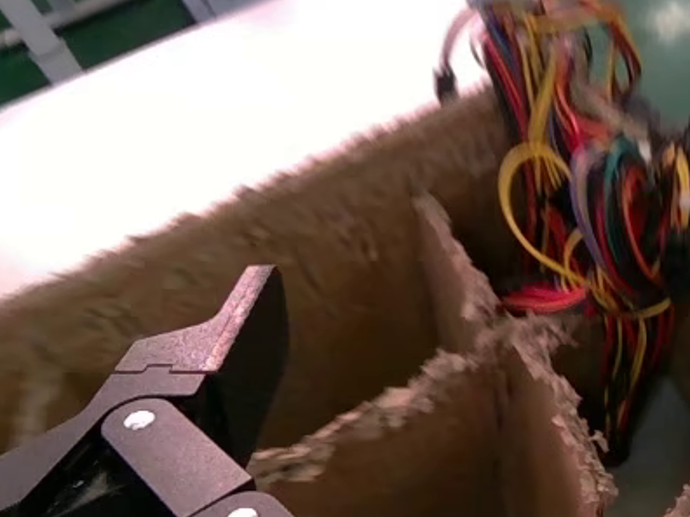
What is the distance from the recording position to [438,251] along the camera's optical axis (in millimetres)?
334

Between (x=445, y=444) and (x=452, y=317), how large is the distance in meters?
0.060

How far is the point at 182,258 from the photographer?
1.134ft

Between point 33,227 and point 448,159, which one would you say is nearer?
point 448,159

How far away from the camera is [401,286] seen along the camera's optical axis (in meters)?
0.395

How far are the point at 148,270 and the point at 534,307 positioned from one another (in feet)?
0.540

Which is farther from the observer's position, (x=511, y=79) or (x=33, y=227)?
(x=33, y=227)

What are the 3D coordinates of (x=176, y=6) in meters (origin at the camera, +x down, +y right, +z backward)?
(-0.782, -0.505, -2.456)

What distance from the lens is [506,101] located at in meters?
0.337

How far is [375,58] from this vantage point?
2.871ft

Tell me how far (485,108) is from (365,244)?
86mm

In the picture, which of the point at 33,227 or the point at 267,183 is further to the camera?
the point at 33,227

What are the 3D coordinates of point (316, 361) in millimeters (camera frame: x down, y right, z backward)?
(55, -13, -416)

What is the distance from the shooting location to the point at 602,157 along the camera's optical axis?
0.799 feet

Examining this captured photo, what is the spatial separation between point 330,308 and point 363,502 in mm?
100

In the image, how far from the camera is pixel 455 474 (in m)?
0.345

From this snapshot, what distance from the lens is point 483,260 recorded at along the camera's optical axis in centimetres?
39.8

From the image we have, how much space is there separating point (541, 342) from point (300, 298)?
0.447ft

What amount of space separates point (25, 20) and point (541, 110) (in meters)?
1.342

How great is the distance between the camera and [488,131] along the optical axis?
348 millimetres

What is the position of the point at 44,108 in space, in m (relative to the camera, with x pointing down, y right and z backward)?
(-0.180, -0.352, -0.981)
